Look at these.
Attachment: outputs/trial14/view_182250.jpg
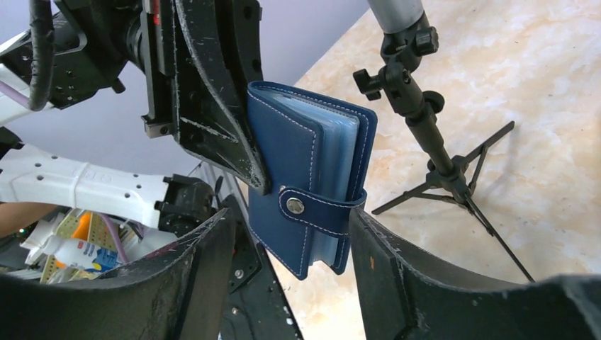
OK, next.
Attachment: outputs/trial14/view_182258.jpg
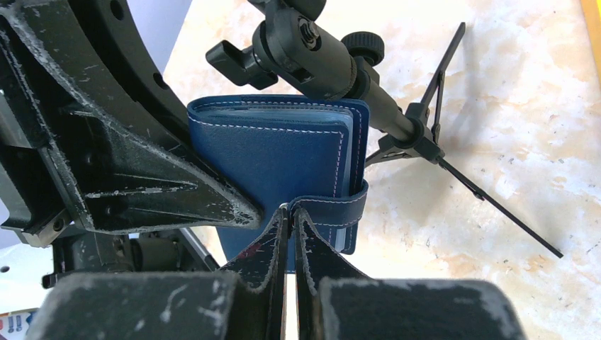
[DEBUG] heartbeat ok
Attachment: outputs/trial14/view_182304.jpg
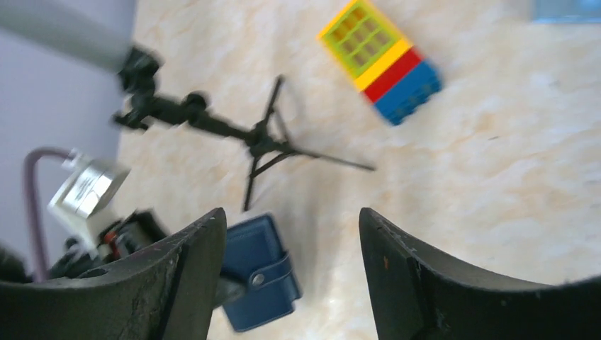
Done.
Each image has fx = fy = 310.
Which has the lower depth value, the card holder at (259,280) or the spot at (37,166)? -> The card holder at (259,280) is the nearer one.
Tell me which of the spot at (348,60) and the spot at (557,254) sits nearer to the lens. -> Should be the spot at (557,254).
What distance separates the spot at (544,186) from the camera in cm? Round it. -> 25 cm.
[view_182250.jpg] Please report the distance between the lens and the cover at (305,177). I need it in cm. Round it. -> Roughly 16 cm from the viewpoint.
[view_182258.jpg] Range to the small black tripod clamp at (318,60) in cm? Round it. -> Its depth is about 10 cm.
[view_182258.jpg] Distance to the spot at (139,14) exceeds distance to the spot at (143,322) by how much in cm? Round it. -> Close to 49 cm.
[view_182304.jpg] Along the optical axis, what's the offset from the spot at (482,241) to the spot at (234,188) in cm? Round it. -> Close to 18 cm.
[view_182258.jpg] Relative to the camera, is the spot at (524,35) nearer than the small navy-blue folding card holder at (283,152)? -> no
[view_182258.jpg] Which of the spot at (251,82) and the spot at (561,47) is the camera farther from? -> The spot at (561,47) is the farther one.
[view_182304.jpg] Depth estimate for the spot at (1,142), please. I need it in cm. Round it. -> 54 cm.
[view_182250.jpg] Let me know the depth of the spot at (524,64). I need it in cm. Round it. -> It's 38 cm away.
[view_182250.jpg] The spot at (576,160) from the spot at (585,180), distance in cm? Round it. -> It comes to 2 cm.
